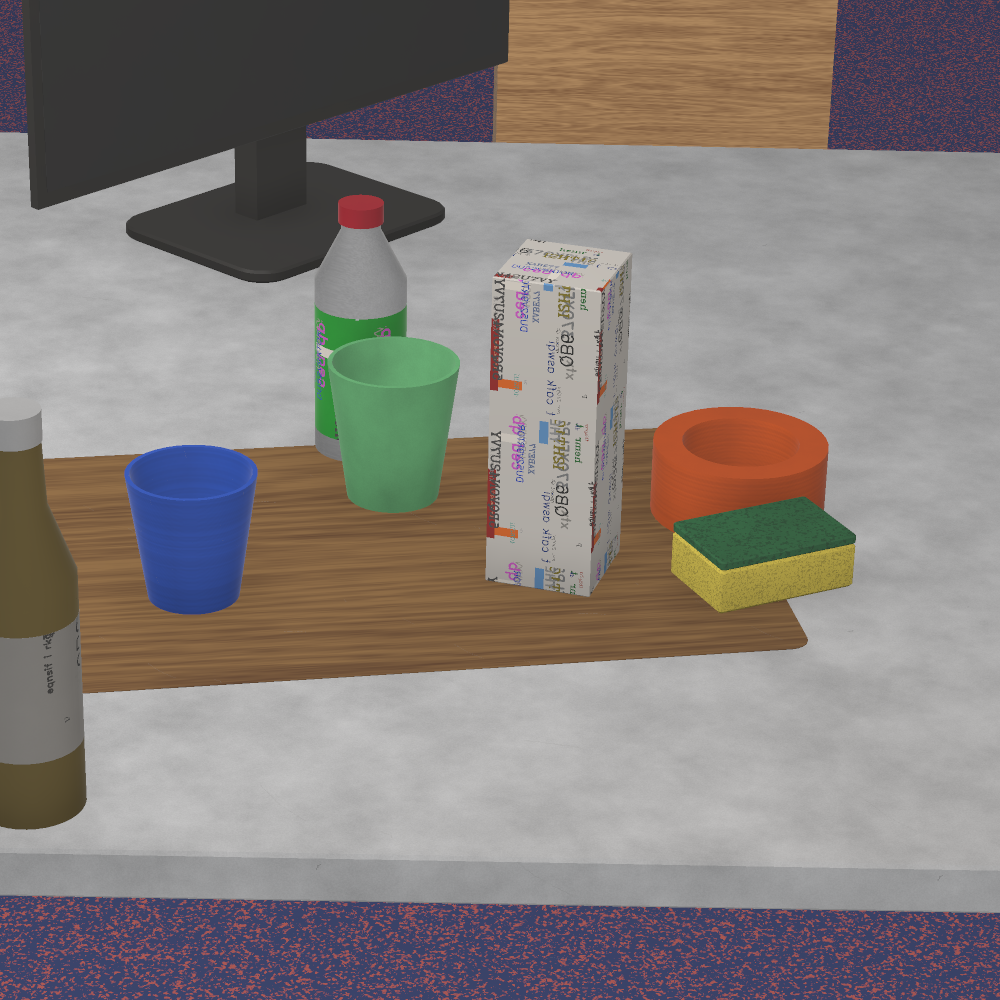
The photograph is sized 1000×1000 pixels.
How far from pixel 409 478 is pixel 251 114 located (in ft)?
1.70

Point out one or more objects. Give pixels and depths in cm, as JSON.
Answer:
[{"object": "sponge", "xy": [763, 554], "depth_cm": 188.6}]

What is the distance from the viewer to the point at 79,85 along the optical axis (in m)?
2.27

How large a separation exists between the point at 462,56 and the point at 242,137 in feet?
0.83

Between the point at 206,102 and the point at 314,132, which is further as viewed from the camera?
the point at 314,132

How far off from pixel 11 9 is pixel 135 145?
3.56 m

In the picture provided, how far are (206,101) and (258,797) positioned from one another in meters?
0.83

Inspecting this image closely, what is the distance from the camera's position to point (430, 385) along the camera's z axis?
196.5cm

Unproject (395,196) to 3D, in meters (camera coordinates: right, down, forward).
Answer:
(-0.085, -0.247, 2.523)

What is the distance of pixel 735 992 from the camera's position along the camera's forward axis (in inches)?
115.37

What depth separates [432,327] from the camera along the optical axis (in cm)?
229.7

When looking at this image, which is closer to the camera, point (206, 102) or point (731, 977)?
point (206, 102)

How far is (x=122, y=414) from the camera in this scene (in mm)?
2142

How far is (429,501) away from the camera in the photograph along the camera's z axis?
6.623 feet

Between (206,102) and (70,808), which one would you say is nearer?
(70,808)

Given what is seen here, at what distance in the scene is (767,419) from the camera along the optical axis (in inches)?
80.26

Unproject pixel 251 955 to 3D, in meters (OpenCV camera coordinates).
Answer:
(-0.238, 0.436, 2.968)

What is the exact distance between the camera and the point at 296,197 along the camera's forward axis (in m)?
2.49
